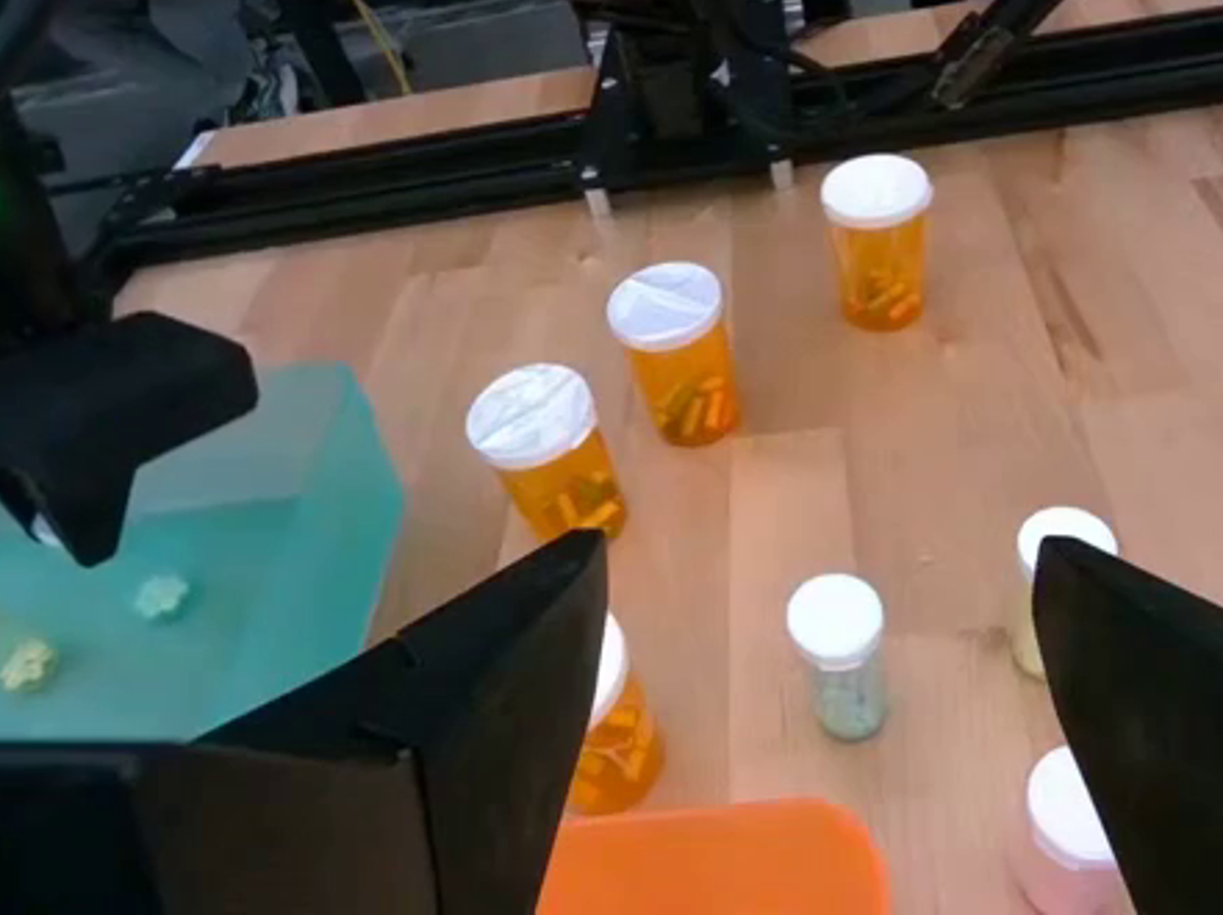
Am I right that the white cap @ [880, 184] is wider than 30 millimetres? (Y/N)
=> Y.
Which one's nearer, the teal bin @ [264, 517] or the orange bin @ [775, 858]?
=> The orange bin.
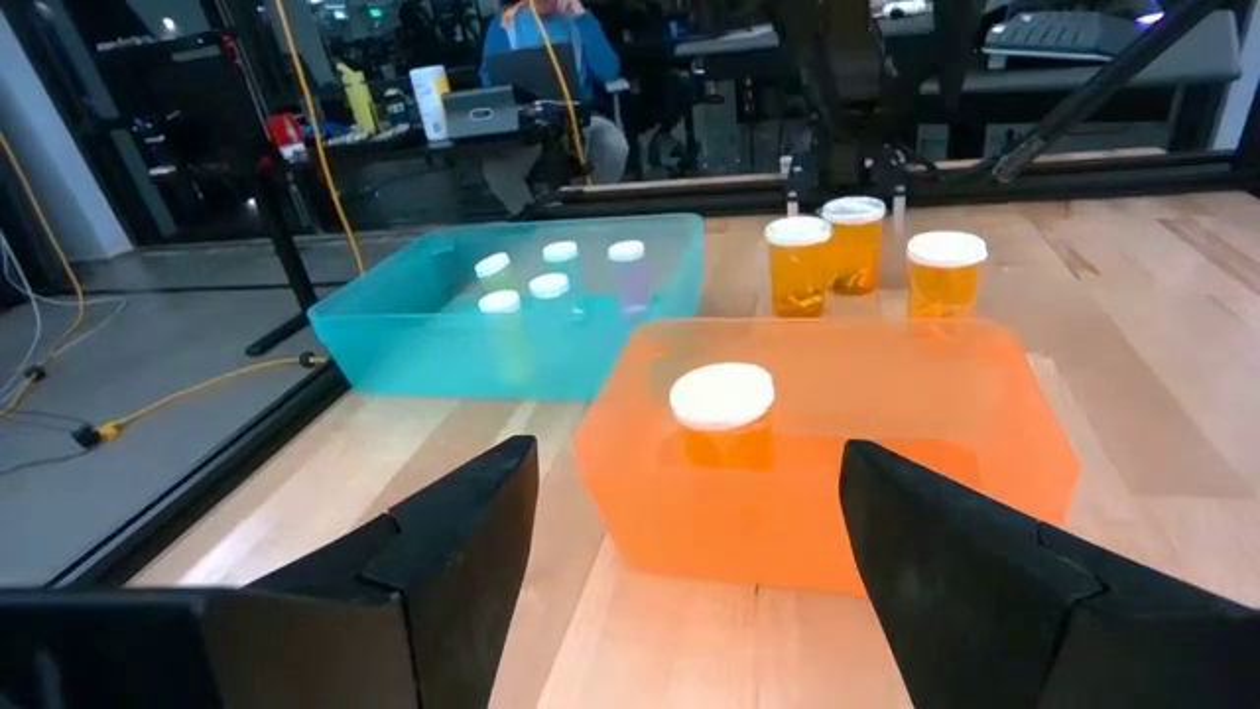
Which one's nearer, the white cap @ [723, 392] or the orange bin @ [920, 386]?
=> The white cap.
